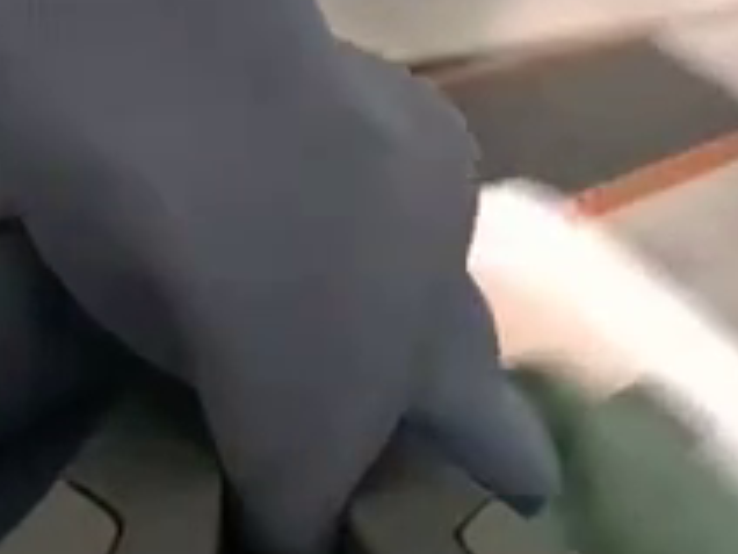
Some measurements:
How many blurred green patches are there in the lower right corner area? There is one blurred green patch.
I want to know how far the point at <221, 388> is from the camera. 88 millimetres.
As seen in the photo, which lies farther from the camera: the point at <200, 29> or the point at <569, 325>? The point at <569, 325>.
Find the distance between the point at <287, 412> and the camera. 89 millimetres.
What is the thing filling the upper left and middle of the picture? A smooth, dark grey shape, possibly fabric
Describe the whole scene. A large, smooth dark grey shape fills much of the blurry close-up, with a smaller pointed part sticking out at its lower right. Behind it on the right are a bright white glare, a grey-brown area with orange-brown edges, and a blurred green patch. Dark shapes and greyish parts with thin black curved lines run along the bottom.
